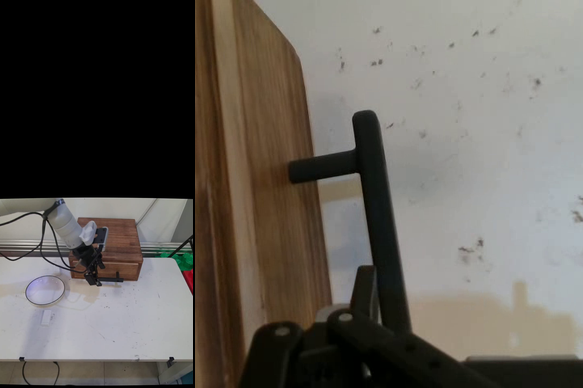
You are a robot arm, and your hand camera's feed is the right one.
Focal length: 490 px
the handle bar @ (376, 218) observed depth (centimetres):
26.4
nearest to cam (the point at (244, 212)|the point at (418, 155)):
point at (244, 212)
distance from the handle bar @ (376, 218) to the point at (525, 72) (centimetres):
15.4
camera proximity the point at (421, 313) vs the point at (269, 284):
point at (269, 284)
